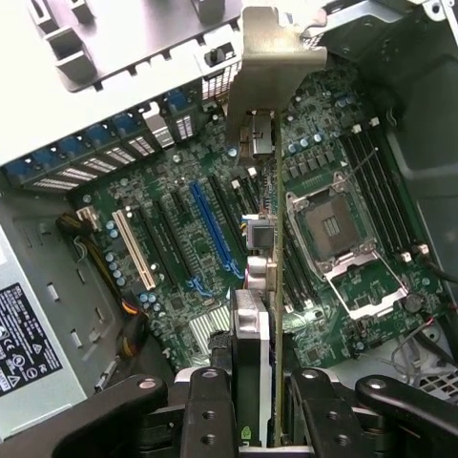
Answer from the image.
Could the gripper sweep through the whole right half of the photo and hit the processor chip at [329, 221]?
Yes.
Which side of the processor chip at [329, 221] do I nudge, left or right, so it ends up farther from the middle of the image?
Left.
